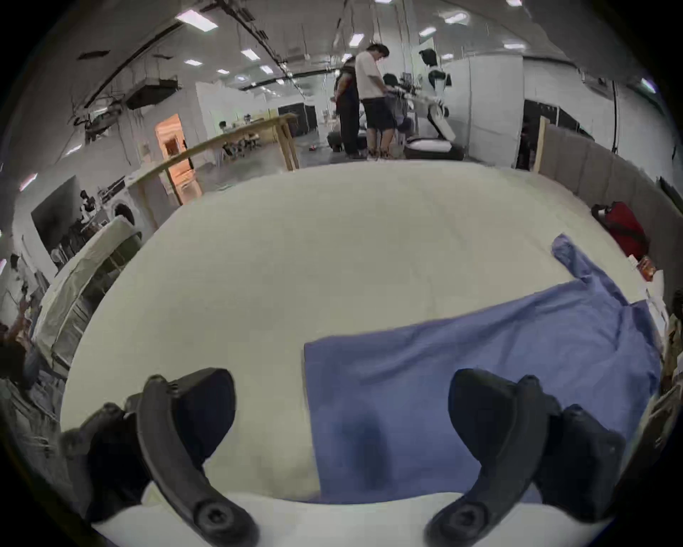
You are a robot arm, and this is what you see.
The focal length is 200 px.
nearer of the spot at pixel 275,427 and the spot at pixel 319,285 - the spot at pixel 275,427
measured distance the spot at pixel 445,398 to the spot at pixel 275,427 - 0.16 metres
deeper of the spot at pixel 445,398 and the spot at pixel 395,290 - the spot at pixel 395,290
